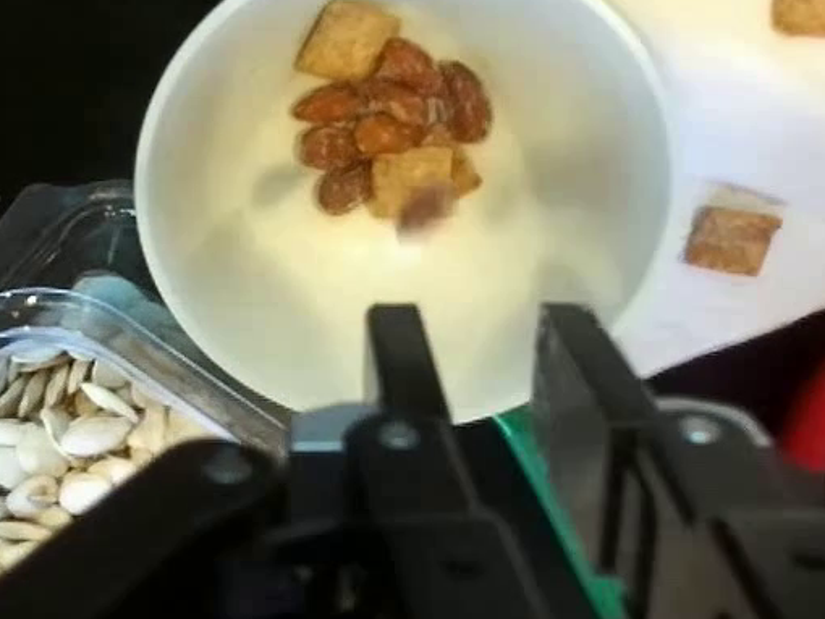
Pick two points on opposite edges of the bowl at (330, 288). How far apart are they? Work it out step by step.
Physical size ≈ 11.1 cm
Edge pixels: (136, 155), (669, 187)
Apparent size = √((669 - 136)² + (187 - 155)²) = 534 px
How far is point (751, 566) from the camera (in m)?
0.097
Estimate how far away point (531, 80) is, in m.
0.275
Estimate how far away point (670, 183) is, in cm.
24.3
